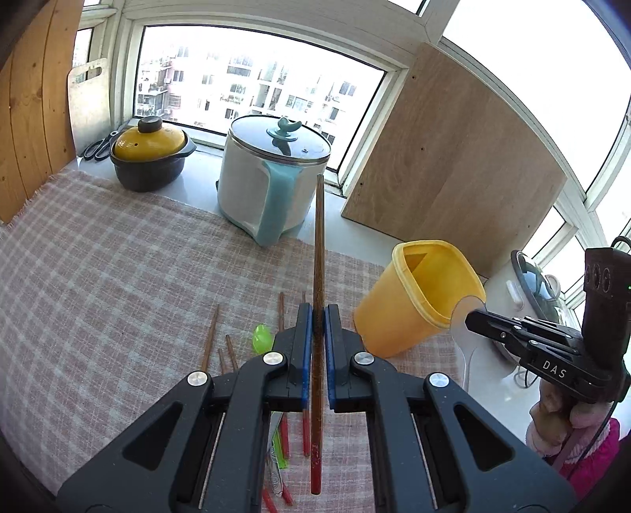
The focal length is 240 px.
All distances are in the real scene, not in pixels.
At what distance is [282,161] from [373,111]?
28.9 cm

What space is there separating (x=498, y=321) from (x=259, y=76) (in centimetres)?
61.0

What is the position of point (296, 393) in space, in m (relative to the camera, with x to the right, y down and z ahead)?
(-0.006, 0.045, 0.067)

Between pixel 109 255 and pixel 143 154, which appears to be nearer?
pixel 109 255

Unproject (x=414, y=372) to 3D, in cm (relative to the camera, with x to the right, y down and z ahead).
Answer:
(15.1, 19.0, 31.9)

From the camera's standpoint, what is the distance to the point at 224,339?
0.266 metres

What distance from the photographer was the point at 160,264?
292mm

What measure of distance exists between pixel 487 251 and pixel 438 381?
2.130ft

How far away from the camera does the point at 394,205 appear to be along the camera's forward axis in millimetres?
498

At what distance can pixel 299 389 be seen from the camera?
0.069m

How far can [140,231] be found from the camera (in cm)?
31.1

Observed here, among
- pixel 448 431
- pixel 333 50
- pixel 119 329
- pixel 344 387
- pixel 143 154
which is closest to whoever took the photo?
pixel 448 431

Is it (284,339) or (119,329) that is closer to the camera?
(284,339)

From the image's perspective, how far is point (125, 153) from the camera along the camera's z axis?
0.972ft

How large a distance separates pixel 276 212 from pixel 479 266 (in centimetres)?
59.2

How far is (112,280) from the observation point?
9.57 inches

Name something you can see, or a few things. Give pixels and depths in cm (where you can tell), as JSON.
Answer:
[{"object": "counter", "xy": [99, 276]}, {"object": "yellow tub", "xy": [418, 300], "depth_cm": 22.7}]

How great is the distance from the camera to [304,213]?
42.0cm
